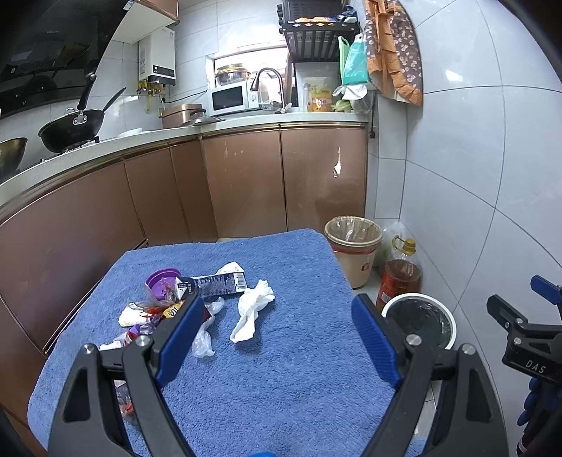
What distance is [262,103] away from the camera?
135.7 centimetres

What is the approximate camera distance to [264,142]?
1.059m

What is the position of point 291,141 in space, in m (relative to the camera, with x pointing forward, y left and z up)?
(1.040, -0.068, 0.493)

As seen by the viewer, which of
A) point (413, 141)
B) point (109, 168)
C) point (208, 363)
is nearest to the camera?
point (208, 363)

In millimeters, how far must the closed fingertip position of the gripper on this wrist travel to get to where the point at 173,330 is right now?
69

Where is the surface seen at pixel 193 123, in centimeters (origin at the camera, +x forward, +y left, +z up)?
(100.3, 46.5, 62.2)

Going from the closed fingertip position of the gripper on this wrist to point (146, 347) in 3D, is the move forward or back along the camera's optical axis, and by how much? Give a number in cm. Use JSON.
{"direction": "back", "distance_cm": 6.7}

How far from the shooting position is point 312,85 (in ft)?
4.226

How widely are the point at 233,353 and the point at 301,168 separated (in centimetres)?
100.5

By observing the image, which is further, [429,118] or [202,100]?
[202,100]

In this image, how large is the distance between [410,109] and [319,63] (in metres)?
0.940

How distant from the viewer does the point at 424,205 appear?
0.702 metres

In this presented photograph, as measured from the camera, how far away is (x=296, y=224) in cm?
126.7

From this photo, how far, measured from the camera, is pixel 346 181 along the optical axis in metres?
1.104

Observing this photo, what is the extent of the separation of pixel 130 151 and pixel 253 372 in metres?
0.763

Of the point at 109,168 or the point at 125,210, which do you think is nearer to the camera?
the point at 109,168

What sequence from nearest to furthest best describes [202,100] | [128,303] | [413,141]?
[128,303] < [413,141] < [202,100]

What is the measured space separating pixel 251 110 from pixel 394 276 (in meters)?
1.468

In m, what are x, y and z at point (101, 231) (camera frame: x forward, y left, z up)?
(0.491, 0.534, 0.019)

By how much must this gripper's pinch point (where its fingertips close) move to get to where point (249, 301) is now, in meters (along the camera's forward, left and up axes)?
(0.178, 0.043, -0.060)

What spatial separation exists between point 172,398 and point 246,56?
2.014 m

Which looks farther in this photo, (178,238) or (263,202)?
(263,202)

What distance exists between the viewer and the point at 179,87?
1373 mm

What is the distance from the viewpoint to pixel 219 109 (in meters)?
1.453

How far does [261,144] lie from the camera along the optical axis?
3.498 ft

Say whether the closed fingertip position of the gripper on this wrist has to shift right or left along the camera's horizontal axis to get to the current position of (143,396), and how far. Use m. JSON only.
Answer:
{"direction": "left", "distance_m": 0.040}

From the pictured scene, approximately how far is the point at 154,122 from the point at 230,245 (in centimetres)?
150.0
